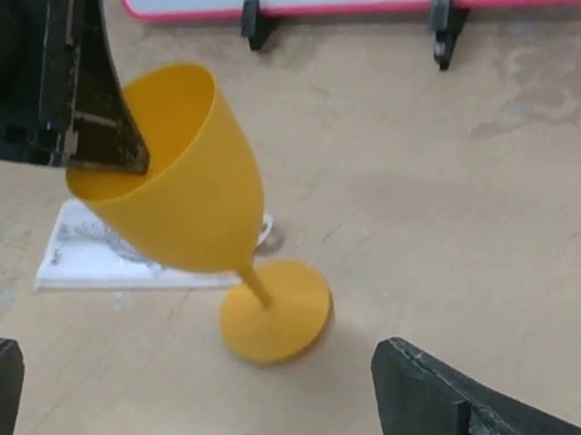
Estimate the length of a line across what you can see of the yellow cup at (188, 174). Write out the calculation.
Actual span: about 8.0 cm
Endpoints: (137, 250), (231, 111)
Span in pixels = sqrt((231 - 137)^2 + (250 - 111)^2) = 168 px
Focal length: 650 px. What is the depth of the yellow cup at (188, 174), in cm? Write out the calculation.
Depth = focal length * actual span / span in pixels = 650 * 8.0 / 168 = 31.0 cm
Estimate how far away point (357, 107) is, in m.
0.47
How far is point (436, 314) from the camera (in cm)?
37.7
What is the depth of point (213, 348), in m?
0.42
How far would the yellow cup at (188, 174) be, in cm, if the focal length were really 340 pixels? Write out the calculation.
Depth = focal length * actual span / span in pixels = 340 * 8.0 / 168 = 16.2 cm
